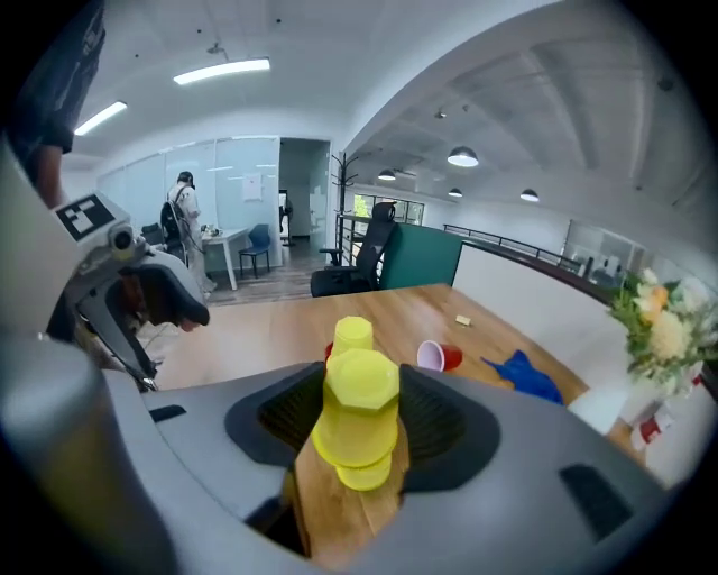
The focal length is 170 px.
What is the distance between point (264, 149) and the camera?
2149 millimetres

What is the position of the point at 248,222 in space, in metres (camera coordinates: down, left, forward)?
(-1.076, 1.954, 2.541)

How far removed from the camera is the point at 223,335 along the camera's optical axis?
35.8 centimetres

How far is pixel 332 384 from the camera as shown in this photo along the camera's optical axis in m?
0.088

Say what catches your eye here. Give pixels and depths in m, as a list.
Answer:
- yellow cup (359, 410): 0.083 m

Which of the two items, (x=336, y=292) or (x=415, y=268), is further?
(x=336, y=292)

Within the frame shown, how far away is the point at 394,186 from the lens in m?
4.846

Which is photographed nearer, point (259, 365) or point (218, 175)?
point (259, 365)

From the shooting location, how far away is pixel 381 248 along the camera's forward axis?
4.135 ft

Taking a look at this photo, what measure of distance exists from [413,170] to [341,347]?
582.2 cm

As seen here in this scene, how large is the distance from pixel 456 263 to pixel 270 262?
3.137 metres

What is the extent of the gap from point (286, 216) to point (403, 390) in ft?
17.602

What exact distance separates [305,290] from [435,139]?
4.358 meters

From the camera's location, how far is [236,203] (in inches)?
91.74

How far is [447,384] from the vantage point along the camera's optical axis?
0.205ft

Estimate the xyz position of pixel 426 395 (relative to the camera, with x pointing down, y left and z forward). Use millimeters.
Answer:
(50, -30, 65)

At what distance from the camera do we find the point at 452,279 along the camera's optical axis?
738 millimetres

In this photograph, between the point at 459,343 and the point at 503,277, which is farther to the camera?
the point at 503,277
